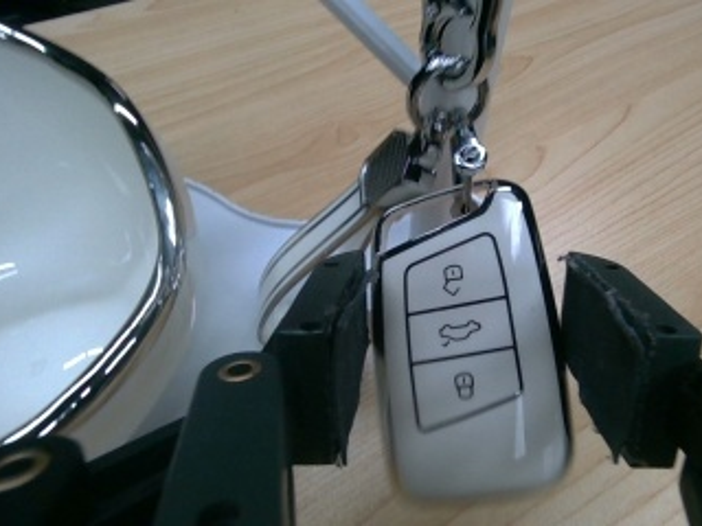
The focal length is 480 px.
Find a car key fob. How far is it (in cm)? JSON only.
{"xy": [466, 318], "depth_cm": 9.4}
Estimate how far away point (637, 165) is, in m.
0.234
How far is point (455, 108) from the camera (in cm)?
10.4
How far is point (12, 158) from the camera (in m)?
0.139
